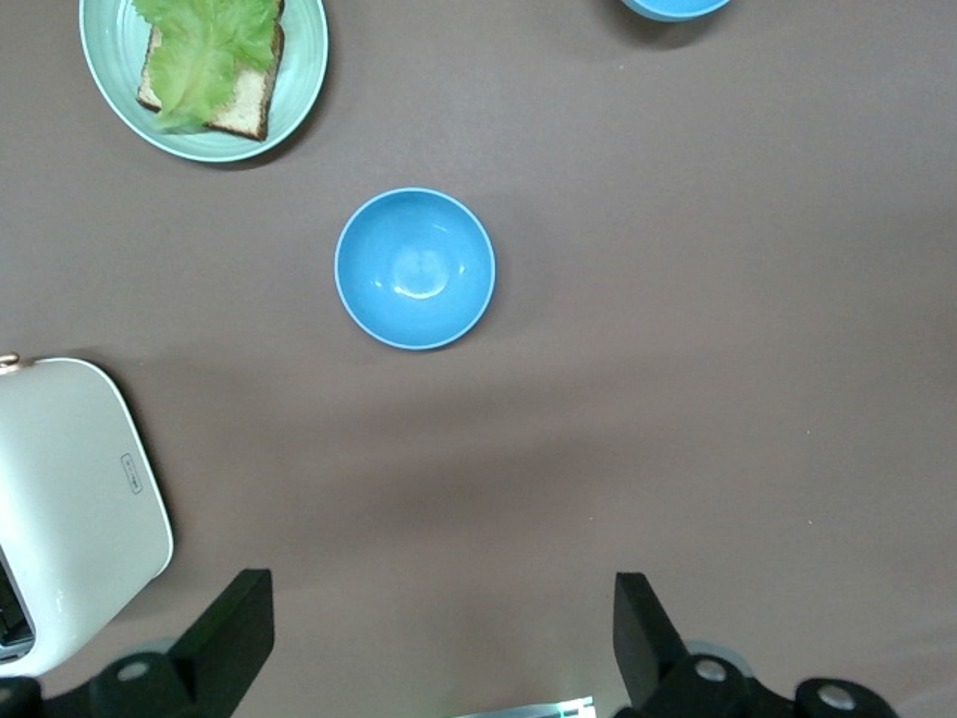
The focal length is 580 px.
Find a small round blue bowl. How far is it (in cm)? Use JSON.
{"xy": [413, 253], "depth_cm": 52.1}
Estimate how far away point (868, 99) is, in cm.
52.3
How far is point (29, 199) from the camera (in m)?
0.52
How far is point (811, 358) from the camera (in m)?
0.57
